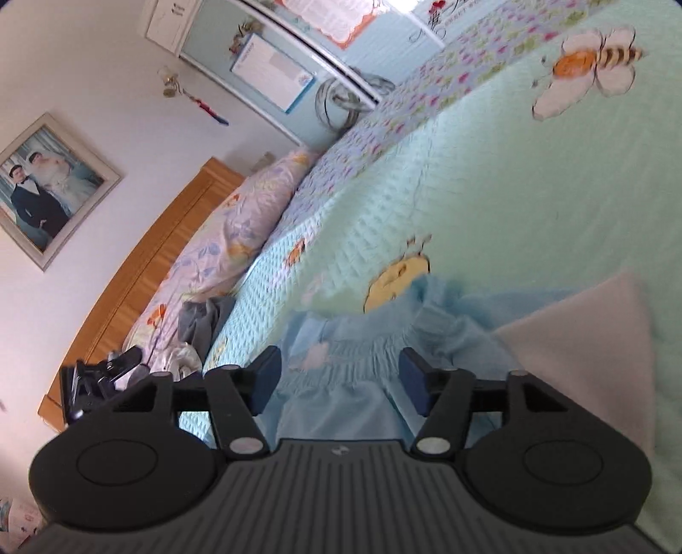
Prompt: I'd like to know which is nearer the camera: the spot at pixel (363, 295) or the spot at pixel (190, 157).
Response: the spot at pixel (363, 295)

Prompt: Which of these two is further from the camera: the spot at pixel (258, 183), the spot at pixel (420, 339)?
Response: the spot at pixel (258, 183)

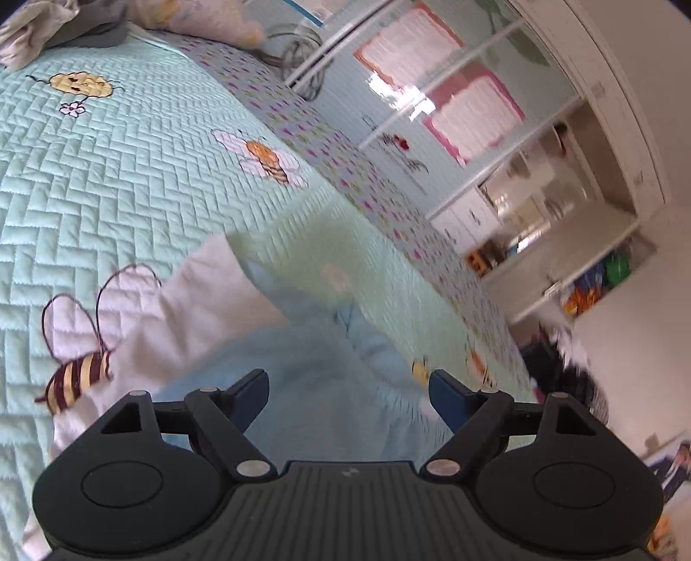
Prompt: Which of these two is further from the camera: the spot at pixel (602, 168), the spot at pixel (298, 467)?
Response: the spot at pixel (602, 168)

